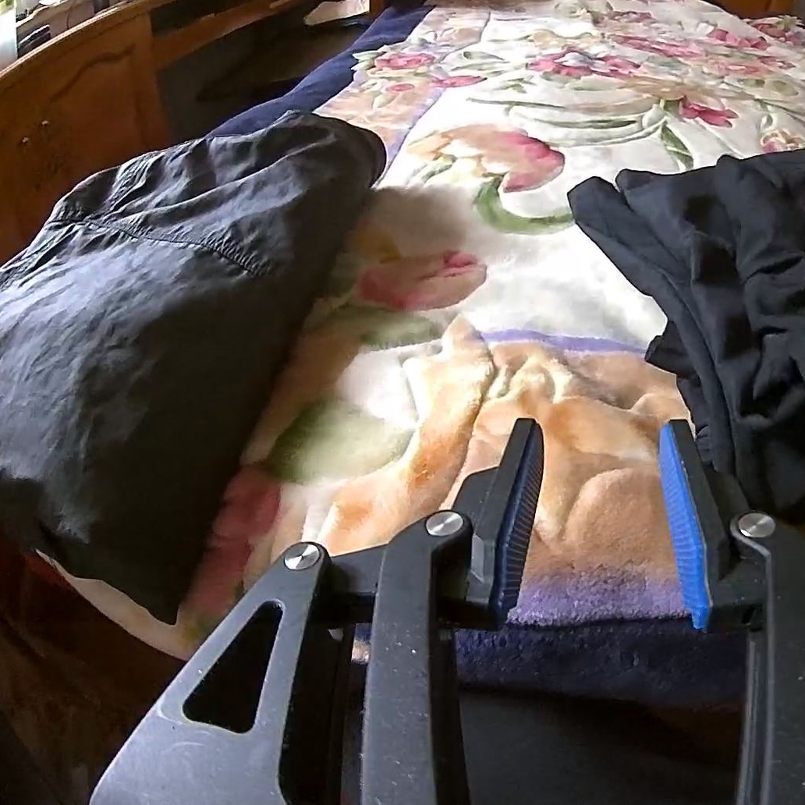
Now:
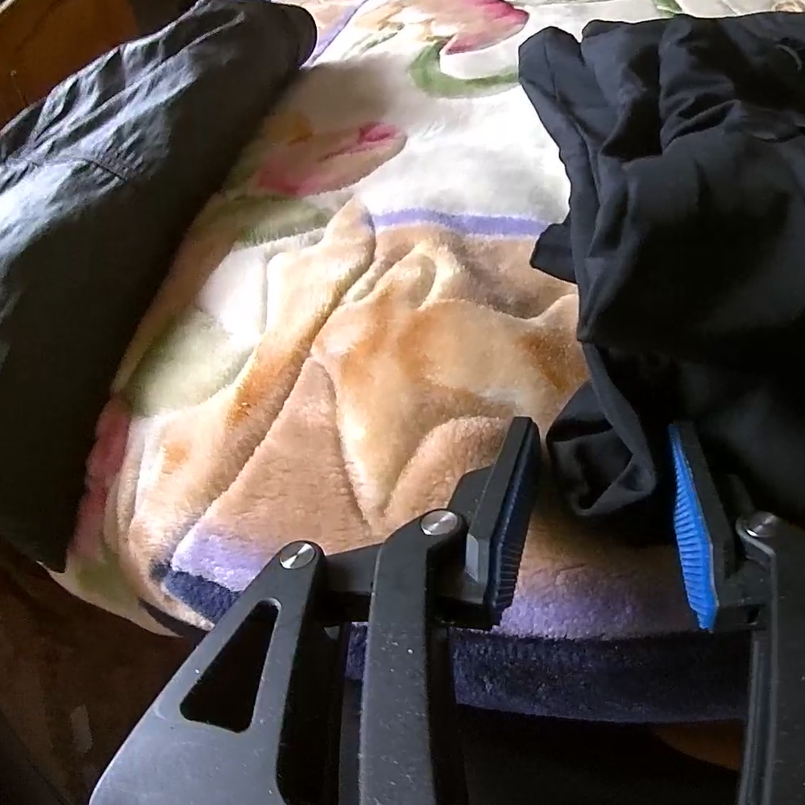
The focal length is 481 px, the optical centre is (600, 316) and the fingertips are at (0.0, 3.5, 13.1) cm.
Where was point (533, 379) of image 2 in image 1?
[647, 445]
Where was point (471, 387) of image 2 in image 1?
[608, 451]
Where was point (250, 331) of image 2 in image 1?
[404, 417]
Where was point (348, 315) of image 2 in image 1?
[498, 407]
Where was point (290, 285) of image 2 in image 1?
[435, 383]
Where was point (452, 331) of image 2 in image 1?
[584, 417]
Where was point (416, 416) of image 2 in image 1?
[575, 473]
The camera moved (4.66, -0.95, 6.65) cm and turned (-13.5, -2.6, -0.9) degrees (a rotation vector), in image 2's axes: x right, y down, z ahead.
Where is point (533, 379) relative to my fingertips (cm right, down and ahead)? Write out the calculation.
Same point in image 1: (647, 445)
Lens distortion: small
Corrected for the turn = (647, 445) rotated by (13.5, 2.6, 0.9) degrees = (666, 330)
Shift in x = 666 − 533 = 133 px
Pixels from centre = 666 − 600 = 66 px
Depth = (focal length × move right − pixels from centre × move ahead) / shift = (481 × 4.66 − 66 × 6.65) / 133 = (2241.46 − 438.9) / 133 = 1802.56 / 133 = 13.6 cm
Right of the camera = (x − centre x) × depth / focal length = (533 − 600) × 13.6 / 481 = -1.9 cm
Down from the camera = (y − centre y) × depth / focal length = (379 − 316) × 13.6 / 481 = 1.8 cm
Offset = (right, down, depth) − fingertips = (-1.9, 1.8, 13.6) − (0.0, 3.5, 13.1) = (-1.9, -1.7, 0.5) cm
Between the fingers? maybe
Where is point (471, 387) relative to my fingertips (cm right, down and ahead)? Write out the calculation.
Same point in image 1: (608, 451)
Lens distortion: small
Corrected for the turn = (608, 451) rotated by (13.5, 2.6, 0.9) degrees = (628, 335)
Shift in x = 628 − 471 = 157 px
Pixels from centre = 628 − 600 = 28 px
Depth = (focal length × move right − pixels from centre × move ahead) / shift = (481 × 4.66 − 28 × 6.65) / 157 = (2241.46 − 186.2) / 157 = 2055.26 / 157 = 13.1 cm
Right of the camera = (x − centre x) × depth / focal length = (471 − 600) × 13.1 / 481 = -3.5 cm
Down from the camera = (y − centre y) × depth / focal length = (387 − 316) × 13.1 / 481 = 1.9 cm
Offset = (right, down, depth) − fingertips = (-3.5, 1.9, 13.1) − (0.0, 3.5, 13.1) = (-3.5, -1.6, 0.0) cm
Between the fingers? maybe
